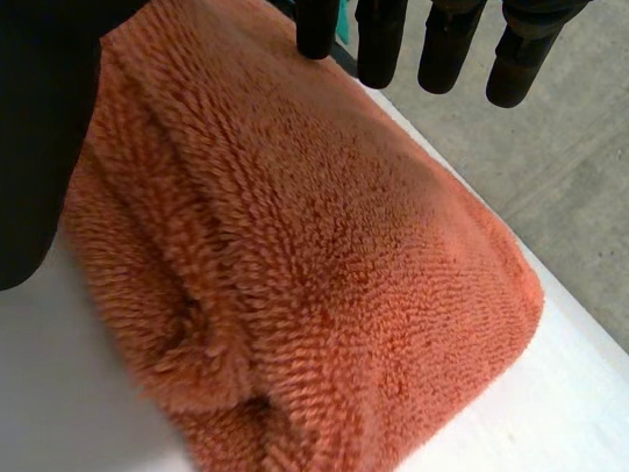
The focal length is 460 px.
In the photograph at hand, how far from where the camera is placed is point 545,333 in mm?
354

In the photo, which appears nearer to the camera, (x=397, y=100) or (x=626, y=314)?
(x=626, y=314)

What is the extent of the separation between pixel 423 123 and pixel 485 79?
0.332ft

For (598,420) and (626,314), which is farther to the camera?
(626,314)

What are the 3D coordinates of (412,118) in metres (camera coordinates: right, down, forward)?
(0.148, -0.180, 0.709)

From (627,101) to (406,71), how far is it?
0.967ft

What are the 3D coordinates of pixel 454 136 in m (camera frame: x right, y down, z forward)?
(0.201, -0.144, 0.673)

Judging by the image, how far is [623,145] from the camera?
1.826ft

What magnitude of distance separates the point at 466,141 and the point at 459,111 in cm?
4.6

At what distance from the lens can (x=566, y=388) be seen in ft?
0.952

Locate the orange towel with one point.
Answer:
(311, 272)

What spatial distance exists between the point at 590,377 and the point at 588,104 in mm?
378

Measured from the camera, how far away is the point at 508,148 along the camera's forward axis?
2.068ft

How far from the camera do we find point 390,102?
0.720 meters

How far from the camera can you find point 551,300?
467 mm

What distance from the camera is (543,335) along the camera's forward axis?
34.3 centimetres

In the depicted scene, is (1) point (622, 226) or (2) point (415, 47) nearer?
(1) point (622, 226)

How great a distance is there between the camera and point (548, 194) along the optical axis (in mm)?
601
